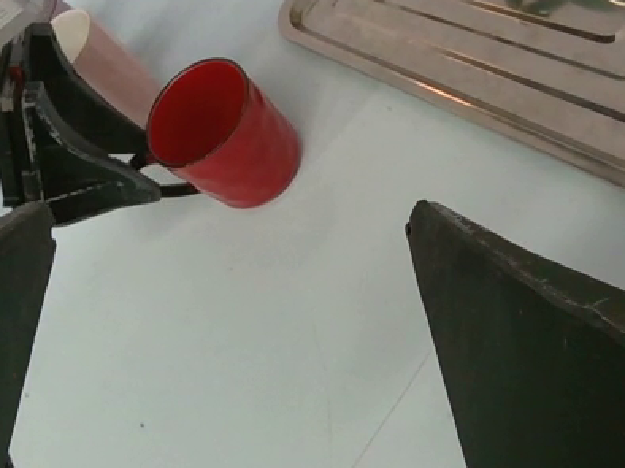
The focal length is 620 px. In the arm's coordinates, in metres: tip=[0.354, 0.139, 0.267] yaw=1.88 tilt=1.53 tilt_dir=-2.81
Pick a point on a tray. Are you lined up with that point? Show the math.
Tray: pixel (578, 78)
Going straight down, the gripper lands at: (487, 420)
Error right in the image: about 0.102 m
Error up in the image: about 0.182 m
Image right, in the arm's axes = (cos(yaw), sin(yaw)) = (cos(1.88), sin(1.88)) = (-0.304, 0.953)
Image up, in the arm's axes = (-sin(yaw), cos(yaw)) = (-0.953, -0.304)
Move = error right * image right + error up * image up = 0.102 * (-0.304, 0.953) + 0.182 * (-0.953, -0.304) = (-0.204, 0.042) m
Goal = tip + move = (0.354, 0.139) + (-0.204, 0.042) = (0.150, 0.181) m
Length of the move = sqrt((-0.204)^2 + 0.042^2) = 0.208 m
Lined up (within 0.02 m)? 0.208 >= 0.02, so no
